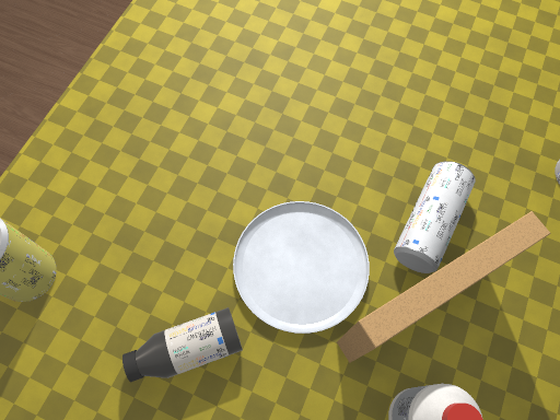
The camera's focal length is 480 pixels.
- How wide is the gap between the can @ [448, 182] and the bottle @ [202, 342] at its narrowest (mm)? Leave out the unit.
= 202
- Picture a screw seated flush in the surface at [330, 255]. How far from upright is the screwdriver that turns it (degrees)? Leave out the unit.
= 0
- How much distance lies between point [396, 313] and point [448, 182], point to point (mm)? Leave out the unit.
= 218
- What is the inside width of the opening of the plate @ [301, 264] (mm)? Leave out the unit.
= 158
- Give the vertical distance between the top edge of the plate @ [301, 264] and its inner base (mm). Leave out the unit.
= 9
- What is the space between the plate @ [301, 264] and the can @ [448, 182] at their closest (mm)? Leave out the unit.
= 30
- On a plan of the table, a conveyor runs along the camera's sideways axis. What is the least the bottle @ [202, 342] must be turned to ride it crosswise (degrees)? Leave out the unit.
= 67
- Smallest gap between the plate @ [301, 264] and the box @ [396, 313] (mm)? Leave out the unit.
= 16
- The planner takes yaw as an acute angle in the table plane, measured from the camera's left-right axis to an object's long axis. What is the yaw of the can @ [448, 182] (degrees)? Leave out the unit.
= 61
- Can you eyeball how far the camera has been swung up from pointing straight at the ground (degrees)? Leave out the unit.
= 22
